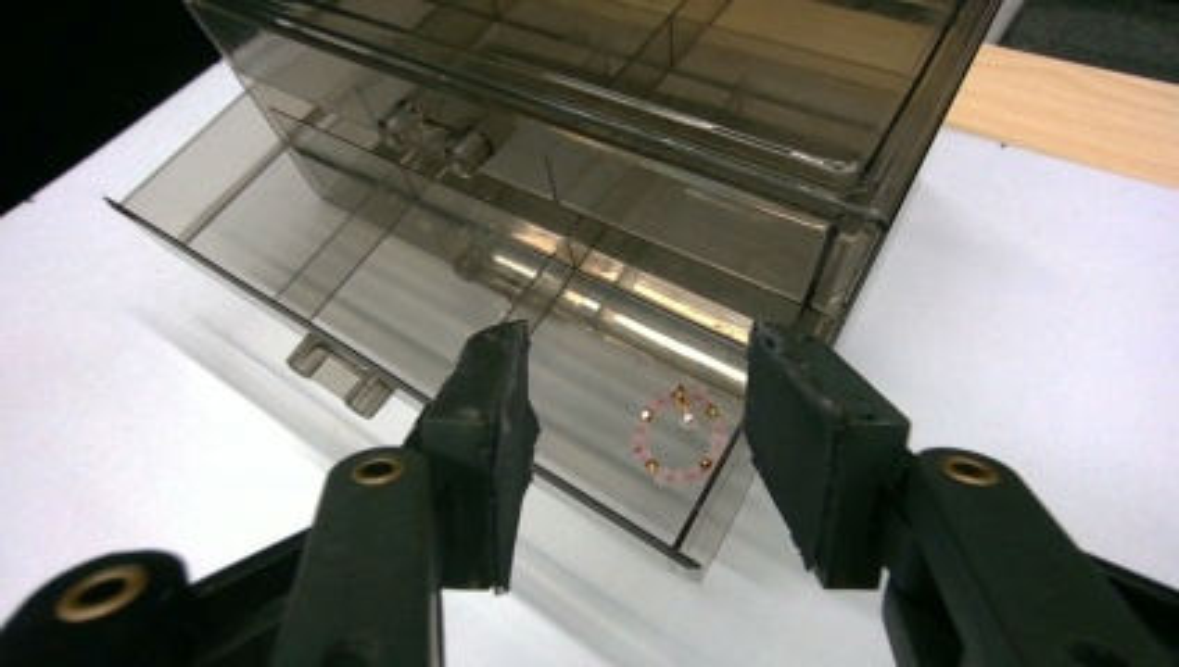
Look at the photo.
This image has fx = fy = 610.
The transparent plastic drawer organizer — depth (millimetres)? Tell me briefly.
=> Roughly 142 mm.
